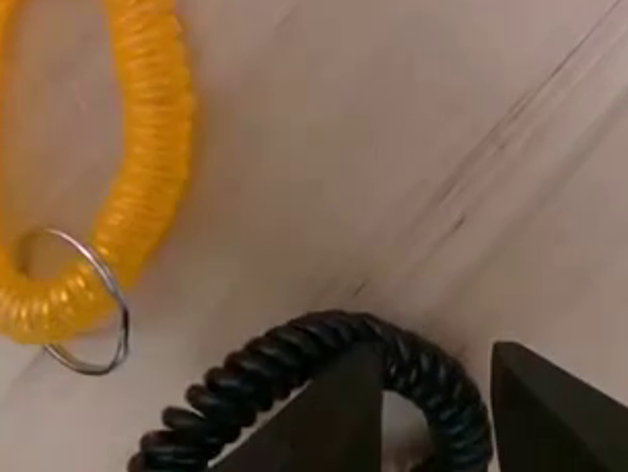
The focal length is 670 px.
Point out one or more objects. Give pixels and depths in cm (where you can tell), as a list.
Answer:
- orange keychain (52,110): 9.5 cm
- black spring keychain (270,396)

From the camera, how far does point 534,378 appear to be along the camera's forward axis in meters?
0.087

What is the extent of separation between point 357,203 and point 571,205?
1.27 inches

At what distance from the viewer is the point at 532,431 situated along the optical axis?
3.21 inches

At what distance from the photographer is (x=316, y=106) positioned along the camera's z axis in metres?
0.094

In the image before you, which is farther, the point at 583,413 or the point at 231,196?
the point at 231,196

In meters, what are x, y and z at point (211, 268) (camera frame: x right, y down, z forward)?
(-0.015, 0.005, 0.103)

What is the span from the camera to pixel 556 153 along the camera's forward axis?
3.74 inches

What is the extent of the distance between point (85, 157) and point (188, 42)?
0.86 inches

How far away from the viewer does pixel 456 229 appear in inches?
3.91

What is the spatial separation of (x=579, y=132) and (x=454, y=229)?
23mm

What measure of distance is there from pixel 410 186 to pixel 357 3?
2.6cm

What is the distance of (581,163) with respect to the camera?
9.5 centimetres

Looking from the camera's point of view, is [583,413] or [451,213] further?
[451,213]

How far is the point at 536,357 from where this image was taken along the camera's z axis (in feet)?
0.316

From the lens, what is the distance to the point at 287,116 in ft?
0.312

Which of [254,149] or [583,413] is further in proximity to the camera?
[254,149]

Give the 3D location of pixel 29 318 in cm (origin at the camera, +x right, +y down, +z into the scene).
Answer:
(-4.1, 1.2, 9.9)
